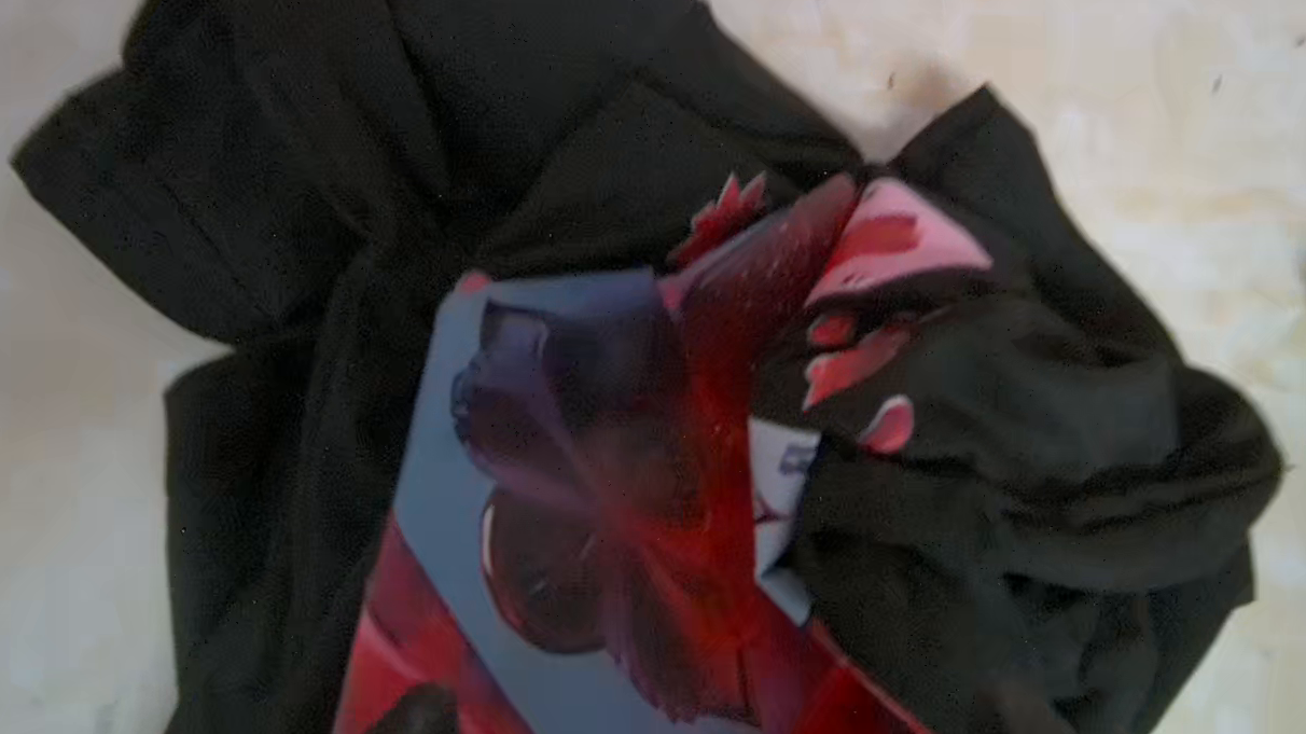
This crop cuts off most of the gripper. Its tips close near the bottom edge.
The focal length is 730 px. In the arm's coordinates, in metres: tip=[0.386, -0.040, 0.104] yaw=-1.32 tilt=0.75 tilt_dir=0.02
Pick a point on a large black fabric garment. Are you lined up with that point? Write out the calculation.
Large black fabric garment: pixel (373, 115)
Spot straight below the gripper: (673, 682)
Gap right in the picture ≈ -0.064 m
Gap up in the picture ≈ 0.107 m
Picture right, in the arm's axes = (cos(yaw), sin(yaw)) = (cos(-1.32), sin(-1.32)) = (0.248, -0.969)
Picture up, in the arm's axes = (-sin(yaw), cos(yaw)) = (0.969, 0.248)
Move = gap right · picture right + gap up · picture up = -0.064 · (0.248, -0.969) + 0.107 · (0.969, 0.248) = (0.088, 0.089) m
Target = tip + move = (0.386, -0.040) + (0.088, 0.089) = (0.474, 0.049) m
Distance to move = √(0.088² + 0.089²) = 0.125 m
Lined up (within 0.02 m)? 0.125 ≥ 0.02, so no
